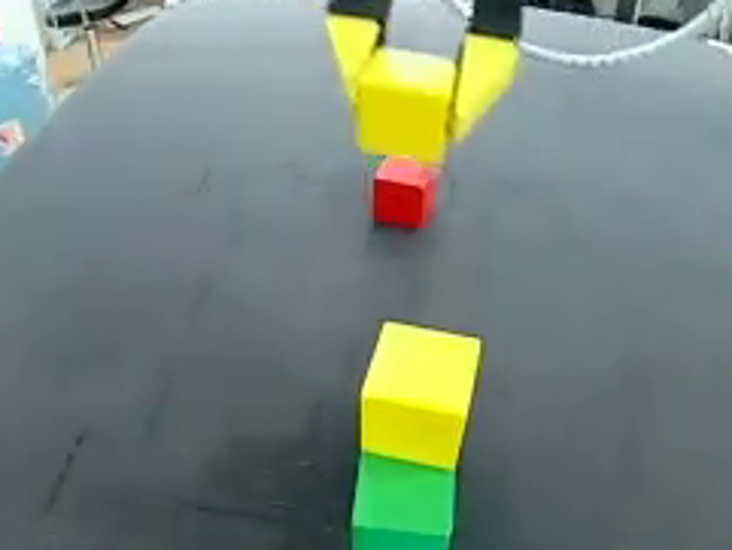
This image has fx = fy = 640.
To pick up the yellow cube at column 423, row 372, how wide is it across? Answer in a sentence.
=> Side to side, the width of the yellow cube at column 423, row 372 is about 3.1cm.
At what distance from the camera does the green cube at column 402, row 499 appear? Answer in a sentence.
=> The green cube at column 402, row 499 appears at a camera distance of 19.1cm.
